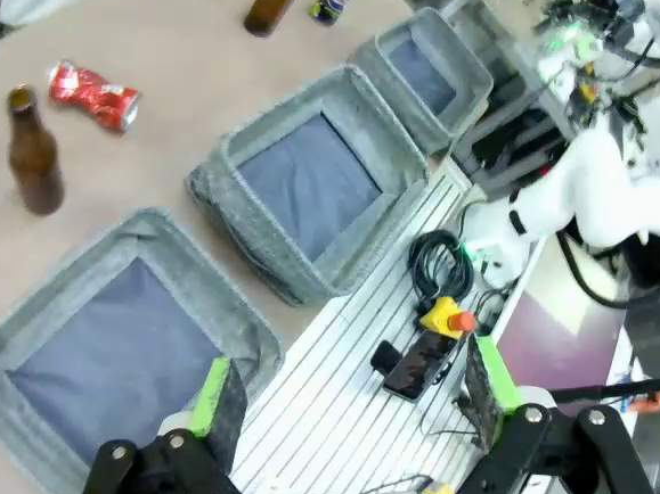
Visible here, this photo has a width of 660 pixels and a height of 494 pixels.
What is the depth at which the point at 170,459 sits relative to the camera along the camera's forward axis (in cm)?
8.6

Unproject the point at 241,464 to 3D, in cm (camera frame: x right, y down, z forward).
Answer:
(-13.7, 33.1, 55.9)

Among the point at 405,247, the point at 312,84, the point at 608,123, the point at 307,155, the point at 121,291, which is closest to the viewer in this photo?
the point at 121,291

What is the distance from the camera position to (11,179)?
14.76 inches

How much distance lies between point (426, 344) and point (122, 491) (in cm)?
67.2

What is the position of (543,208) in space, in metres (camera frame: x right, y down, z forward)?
(0.425, -0.077, 0.749)

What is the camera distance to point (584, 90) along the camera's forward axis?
5.818 ft

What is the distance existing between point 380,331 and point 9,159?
64.9cm

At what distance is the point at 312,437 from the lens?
0.631 metres

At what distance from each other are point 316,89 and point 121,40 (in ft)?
0.966

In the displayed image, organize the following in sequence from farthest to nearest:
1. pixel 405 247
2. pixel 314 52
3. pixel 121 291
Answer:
pixel 405 247
pixel 314 52
pixel 121 291

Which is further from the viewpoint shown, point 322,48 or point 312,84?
point 322,48

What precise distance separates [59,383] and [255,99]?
458 mm

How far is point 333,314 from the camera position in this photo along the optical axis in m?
0.715

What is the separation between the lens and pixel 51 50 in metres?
0.427

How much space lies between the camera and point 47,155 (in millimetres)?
306

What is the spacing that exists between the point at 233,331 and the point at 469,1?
166.6 cm

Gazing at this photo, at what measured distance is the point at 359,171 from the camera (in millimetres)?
633

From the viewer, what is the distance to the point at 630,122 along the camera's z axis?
213.9cm

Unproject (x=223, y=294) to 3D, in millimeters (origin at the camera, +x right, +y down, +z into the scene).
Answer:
(-117, 52, 445)

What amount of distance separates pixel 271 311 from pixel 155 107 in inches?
12.14

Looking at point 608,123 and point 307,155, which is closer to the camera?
point 307,155
